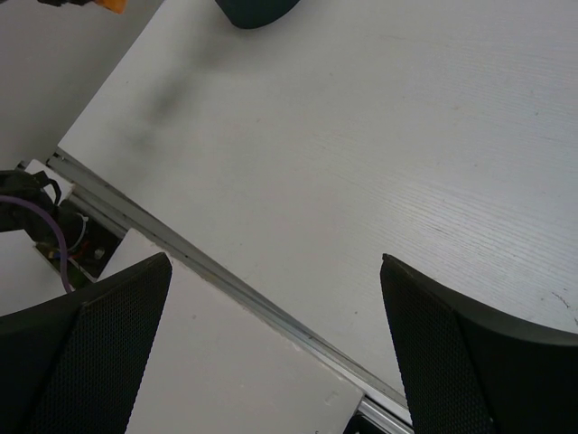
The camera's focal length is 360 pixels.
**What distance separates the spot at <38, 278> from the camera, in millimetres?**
589 mm.

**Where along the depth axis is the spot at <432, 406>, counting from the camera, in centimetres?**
9.7 cm.

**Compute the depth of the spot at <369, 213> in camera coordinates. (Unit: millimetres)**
393 mm.

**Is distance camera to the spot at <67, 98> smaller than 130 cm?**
Yes.

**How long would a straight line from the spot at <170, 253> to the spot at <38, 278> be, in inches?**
10.9 in.

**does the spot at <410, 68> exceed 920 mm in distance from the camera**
No.

